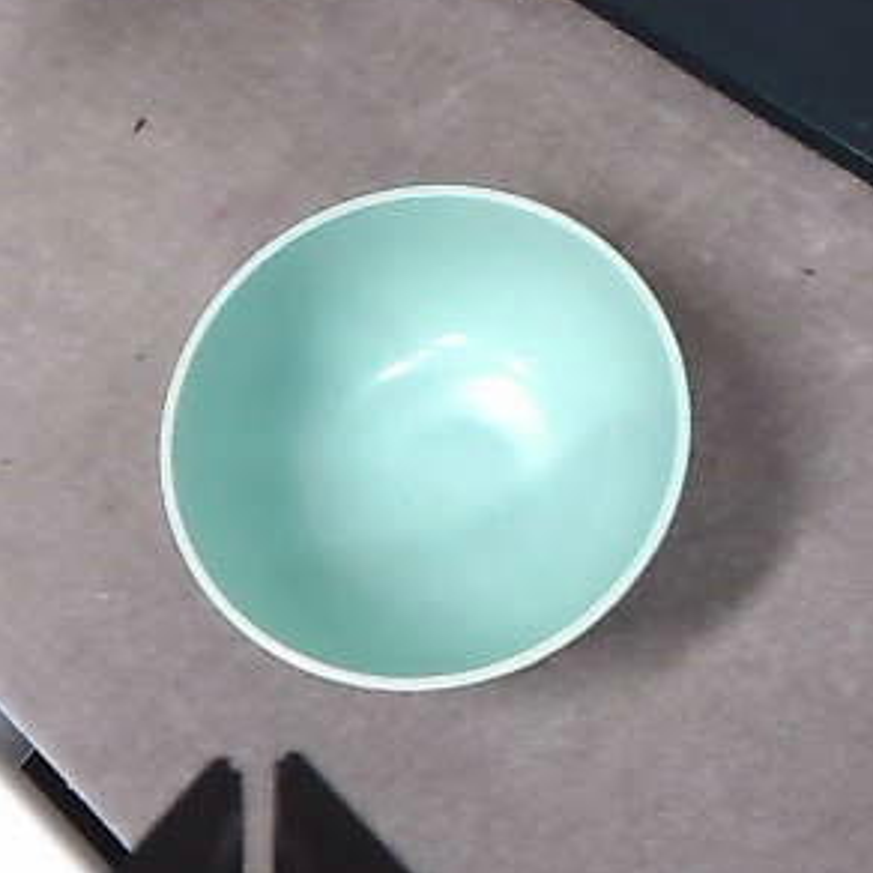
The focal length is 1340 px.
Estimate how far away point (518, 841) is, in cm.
32.4
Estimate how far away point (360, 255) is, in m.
0.33
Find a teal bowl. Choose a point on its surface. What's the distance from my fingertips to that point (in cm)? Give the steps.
Where the fingertips would meet: at (261, 801), depth ~ 12.3 cm
Teal bowl: at (429, 420), depth ~ 35.3 cm
Ahead = object depth - fingertip depth = 35.3 - 12.3 = 23.0 cm
Right of the fingertips ~ 4.6 cm
Down from the fingertips ~ -4.5 cm
Straight-line distance = sqrt(ahead**2 + right**2 + down**2) = sqrt(23.0**2 + 4.6**2 + (-4.5)**2) = 23.9 cm
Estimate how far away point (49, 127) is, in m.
0.42
